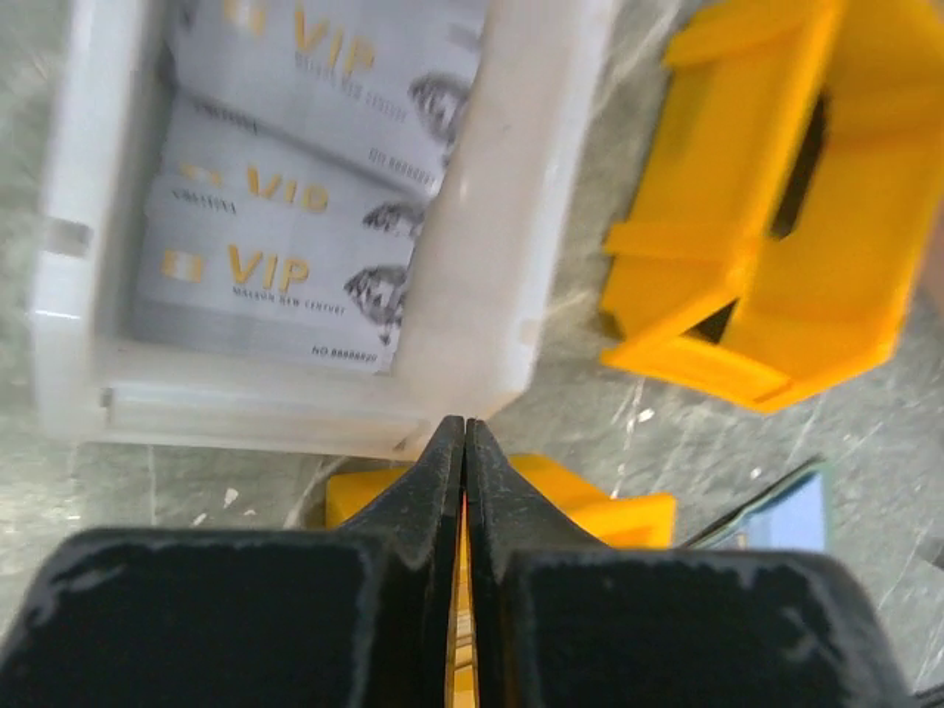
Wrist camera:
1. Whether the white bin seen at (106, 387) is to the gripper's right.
No
